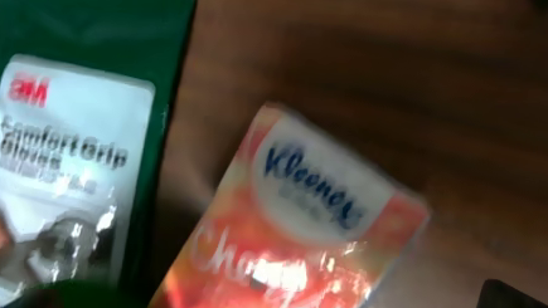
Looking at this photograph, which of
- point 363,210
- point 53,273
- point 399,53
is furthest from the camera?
point 53,273

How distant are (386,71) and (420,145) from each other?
25 mm

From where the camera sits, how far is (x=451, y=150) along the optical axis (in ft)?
0.413

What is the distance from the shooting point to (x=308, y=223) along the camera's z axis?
0.107 metres

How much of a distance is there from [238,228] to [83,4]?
0.335ft

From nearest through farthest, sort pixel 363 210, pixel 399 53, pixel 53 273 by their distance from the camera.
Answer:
pixel 363 210, pixel 399 53, pixel 53 273

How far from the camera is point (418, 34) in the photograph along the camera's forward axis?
127mm

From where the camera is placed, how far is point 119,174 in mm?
145

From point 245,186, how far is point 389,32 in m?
0.066

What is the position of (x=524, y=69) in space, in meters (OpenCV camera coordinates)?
(0.072, -0.024, 0.120)

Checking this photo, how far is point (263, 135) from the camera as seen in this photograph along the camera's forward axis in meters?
0.113

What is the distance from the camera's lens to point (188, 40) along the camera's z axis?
0.145 m

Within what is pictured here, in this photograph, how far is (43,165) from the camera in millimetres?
148

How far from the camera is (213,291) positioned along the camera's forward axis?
115 mm

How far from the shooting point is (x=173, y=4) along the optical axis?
0.143 m

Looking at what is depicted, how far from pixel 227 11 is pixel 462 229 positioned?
0.342 ft

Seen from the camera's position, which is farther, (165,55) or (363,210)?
(165,55)

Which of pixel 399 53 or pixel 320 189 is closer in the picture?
pixel 320 189

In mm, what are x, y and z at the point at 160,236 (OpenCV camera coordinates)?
(-43, 31, 151)

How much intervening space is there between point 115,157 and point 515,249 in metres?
0.134

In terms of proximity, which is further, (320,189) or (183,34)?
(183,34)

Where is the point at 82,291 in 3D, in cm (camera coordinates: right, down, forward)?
(-6.5, 4.7, 13.4)

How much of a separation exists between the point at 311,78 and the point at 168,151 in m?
0.058
